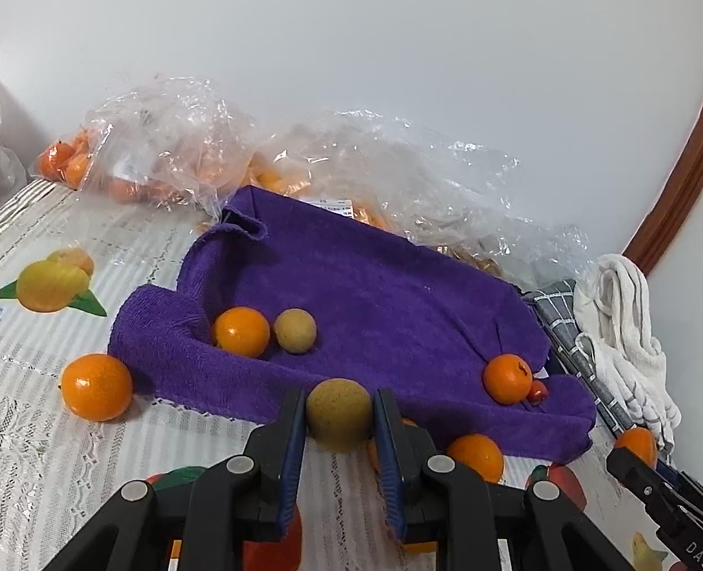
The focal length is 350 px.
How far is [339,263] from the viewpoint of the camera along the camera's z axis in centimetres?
32.7

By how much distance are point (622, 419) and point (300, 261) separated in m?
0.406

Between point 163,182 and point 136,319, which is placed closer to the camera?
point 136,319

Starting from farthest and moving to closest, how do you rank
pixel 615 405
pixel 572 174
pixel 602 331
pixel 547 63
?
pixel 572 174, pixel 602 331, pixel 547 63, pixel 615 405

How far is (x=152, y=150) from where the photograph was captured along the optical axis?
258mm

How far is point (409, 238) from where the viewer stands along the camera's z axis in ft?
1.192

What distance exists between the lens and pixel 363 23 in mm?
314

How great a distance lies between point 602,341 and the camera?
0.367 meters

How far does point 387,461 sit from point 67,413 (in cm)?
15.2

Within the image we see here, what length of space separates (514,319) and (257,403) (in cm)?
31.1

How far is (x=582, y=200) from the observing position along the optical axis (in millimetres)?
491

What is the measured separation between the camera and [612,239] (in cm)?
55.5

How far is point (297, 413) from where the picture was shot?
9.9 cm

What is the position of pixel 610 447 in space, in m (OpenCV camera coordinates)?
(0.296, 0.175, 0.283)

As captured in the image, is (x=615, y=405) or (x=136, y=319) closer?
(x=136, y=319)

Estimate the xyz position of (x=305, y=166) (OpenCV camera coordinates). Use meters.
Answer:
(-0.045, -0.121, 0.338)

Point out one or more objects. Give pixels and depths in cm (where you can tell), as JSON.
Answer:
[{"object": "purple towel", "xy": [373, 278], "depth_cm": 33.1}, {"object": "little red fruit", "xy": [538, 389], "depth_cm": 26.9}, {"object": "lace tablecloth", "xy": [3, 426]}, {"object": "small brownish-yellow round fruit", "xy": [338, 414], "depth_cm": 10.2}]

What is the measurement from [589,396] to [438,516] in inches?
11.43
